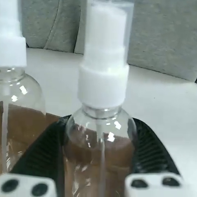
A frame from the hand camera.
which is deeper the spot at (37, 23) or the held bottle at (100, 144)
Tell me briefly.
Looks like the spot at (37, 23).
Between the spot at (54, 12) and the spot at (115, 121), which is further from where the shot was taken? Answer in a sentence.
My answer is the spot at (54, 12).
Give the depth of the spot at (139, 48) relative to the camera. Answer in a sentence.
The spot at (139, 48) sits about 11.7 inches away.
